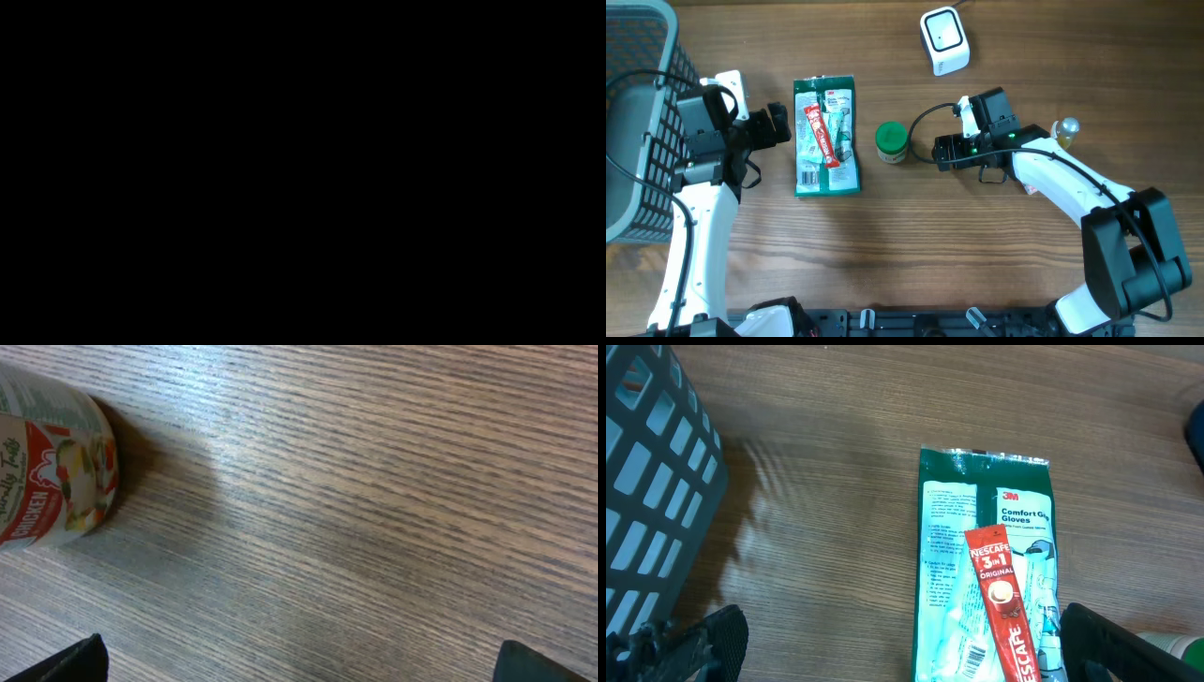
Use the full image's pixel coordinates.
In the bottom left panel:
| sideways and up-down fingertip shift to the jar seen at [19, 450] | Left by 0.084 m, up by 0.038 m |
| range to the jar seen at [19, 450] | 0.119 m |
